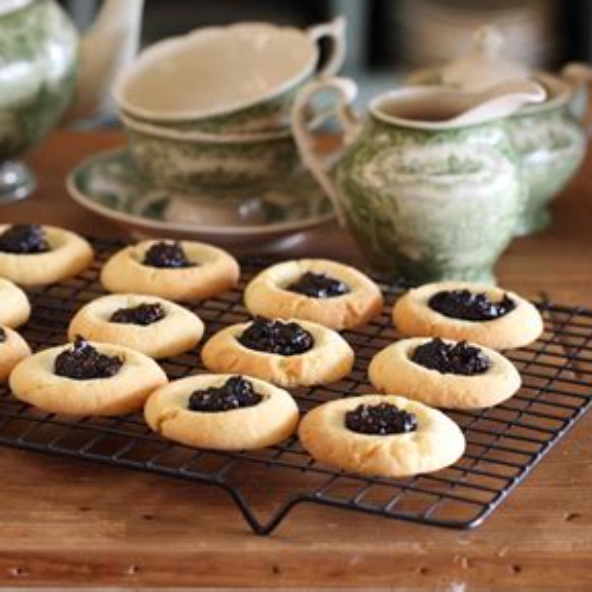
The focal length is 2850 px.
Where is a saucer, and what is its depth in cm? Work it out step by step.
Position in the image: (151, 206)
Endpoints: (66, 186), (331, 218)
Size in pixels = sqrt((331 - 66)**2 + (218 - 186)**2) = 267 px
Actual size ~ 13.8 cm
Depth = focal length * actual size / size in pixels = 2850 * 13.8 / 267 = 147.3 cm
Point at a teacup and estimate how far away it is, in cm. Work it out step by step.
Position in the image: (227, 77)
Endpoints: (116, 99), (344, 52)
Size in pixels = sqrt((344 - 116)**2 + (99 - 52)**2) = 233 px
Actual size ~ 12.2 cm
Depth = focal length * actual size / size in pixels = 2850 * 12.2 / 233 = 149.2 cm
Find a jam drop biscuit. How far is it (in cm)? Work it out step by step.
Position in the image: (381, 436)
Endpoints: (299, 430), (465, 442)
Size in pixels = sqrt((465 - 299)**2 + (442 - 430)**2) = 166 px
Actual size ~ 6.8 cm
Depth = focal length * actual size / size in pixels = 2850 * 6.8 / 166 = 116.7 cm
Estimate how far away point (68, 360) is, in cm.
121.7
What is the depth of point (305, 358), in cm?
122.5
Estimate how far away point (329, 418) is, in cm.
117.9
